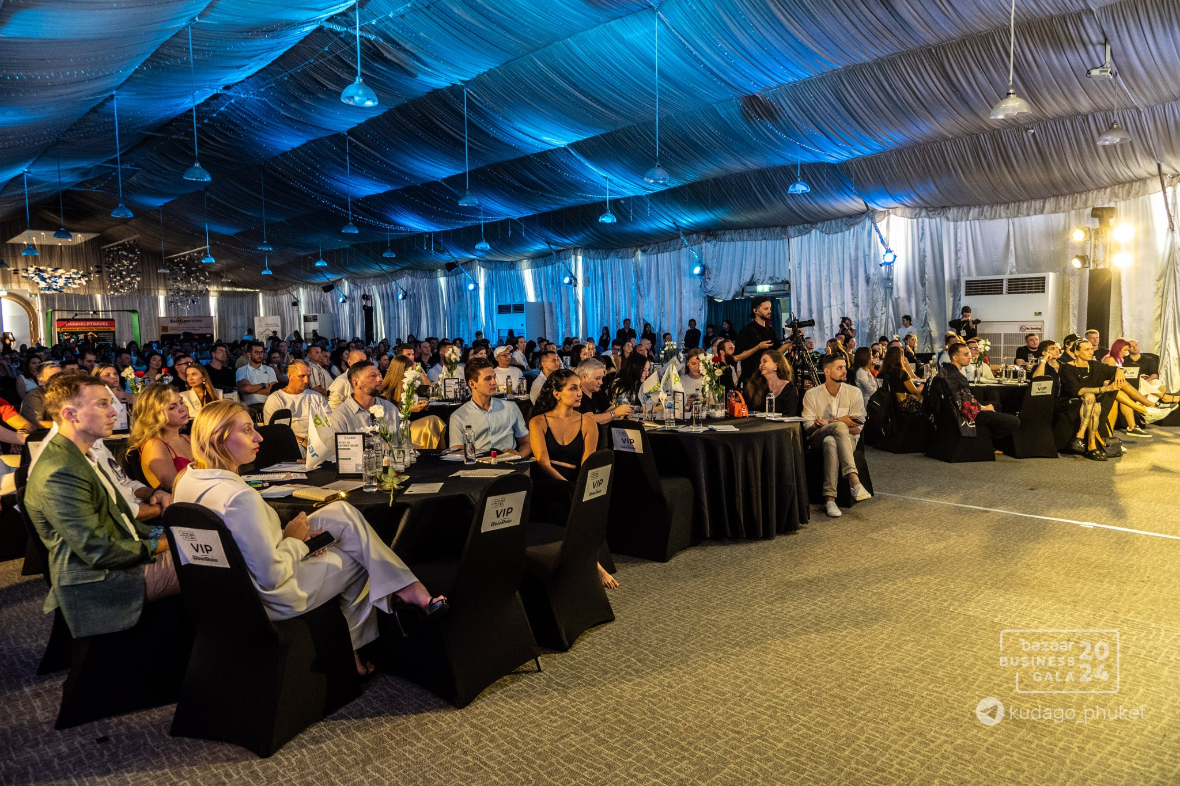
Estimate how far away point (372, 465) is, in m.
3.920
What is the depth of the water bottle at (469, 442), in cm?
455.6
